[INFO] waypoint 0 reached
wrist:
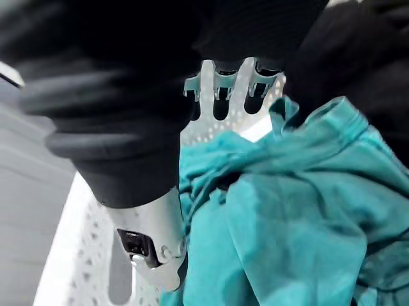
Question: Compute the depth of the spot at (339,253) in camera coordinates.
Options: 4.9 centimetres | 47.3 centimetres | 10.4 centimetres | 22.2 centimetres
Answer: 10.4 centimetres

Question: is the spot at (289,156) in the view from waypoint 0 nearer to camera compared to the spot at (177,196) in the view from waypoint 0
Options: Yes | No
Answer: No

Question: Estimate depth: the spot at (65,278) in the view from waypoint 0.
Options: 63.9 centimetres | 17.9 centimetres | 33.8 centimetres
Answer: 17.9 centimetres

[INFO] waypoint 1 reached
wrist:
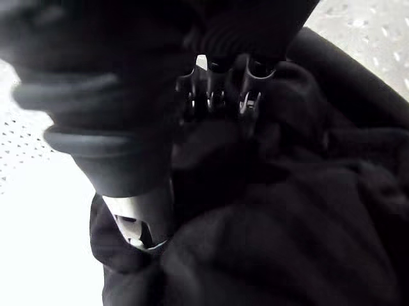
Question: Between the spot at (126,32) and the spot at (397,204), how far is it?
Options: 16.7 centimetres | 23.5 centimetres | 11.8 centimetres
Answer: 11.8 centimetres

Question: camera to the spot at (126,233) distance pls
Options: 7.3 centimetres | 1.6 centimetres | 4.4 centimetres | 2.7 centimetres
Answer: 7.3 centimetres

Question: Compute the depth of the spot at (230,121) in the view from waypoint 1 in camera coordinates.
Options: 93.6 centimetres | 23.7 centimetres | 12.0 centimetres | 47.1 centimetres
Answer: 12.0 centimetres

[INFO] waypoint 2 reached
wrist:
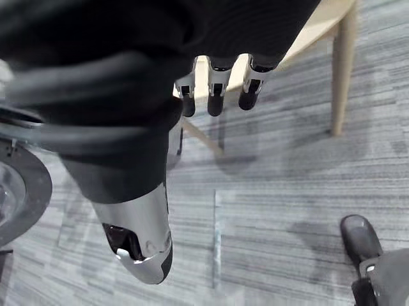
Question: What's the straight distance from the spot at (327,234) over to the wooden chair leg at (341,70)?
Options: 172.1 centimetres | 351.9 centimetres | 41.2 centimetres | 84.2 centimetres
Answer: 41.2 centimetres

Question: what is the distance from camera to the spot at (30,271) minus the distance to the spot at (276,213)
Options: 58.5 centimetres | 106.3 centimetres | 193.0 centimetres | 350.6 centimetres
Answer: 58.5 centimetres

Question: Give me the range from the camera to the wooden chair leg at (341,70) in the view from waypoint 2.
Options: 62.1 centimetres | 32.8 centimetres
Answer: 32.8 centimetres

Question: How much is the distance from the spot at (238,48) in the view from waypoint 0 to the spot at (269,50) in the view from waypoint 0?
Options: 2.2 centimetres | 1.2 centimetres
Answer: 1.2 centimetres

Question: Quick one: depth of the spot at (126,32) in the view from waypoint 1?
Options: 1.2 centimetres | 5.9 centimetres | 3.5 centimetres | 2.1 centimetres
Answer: 3.5 centimetres

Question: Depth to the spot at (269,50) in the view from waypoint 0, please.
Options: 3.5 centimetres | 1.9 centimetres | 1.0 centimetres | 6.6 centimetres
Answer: 6.6 centimetres

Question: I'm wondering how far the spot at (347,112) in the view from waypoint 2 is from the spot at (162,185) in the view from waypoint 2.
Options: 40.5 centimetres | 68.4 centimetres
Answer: 68.4 centimetres

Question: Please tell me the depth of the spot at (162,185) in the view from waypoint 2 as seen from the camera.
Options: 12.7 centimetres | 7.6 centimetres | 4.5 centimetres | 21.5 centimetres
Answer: 7.6 centimetres

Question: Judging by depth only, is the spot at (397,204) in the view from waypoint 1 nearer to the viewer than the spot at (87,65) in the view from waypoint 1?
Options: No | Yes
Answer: No

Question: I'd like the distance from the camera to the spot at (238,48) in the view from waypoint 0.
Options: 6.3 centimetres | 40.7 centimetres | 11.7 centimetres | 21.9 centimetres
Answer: 6.3 centimetres

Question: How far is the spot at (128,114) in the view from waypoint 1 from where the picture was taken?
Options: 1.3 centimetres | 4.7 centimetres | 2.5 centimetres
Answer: 4.7 centimetres

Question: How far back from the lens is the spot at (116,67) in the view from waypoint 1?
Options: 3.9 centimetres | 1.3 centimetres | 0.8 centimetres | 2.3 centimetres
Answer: 3.9 centimetres

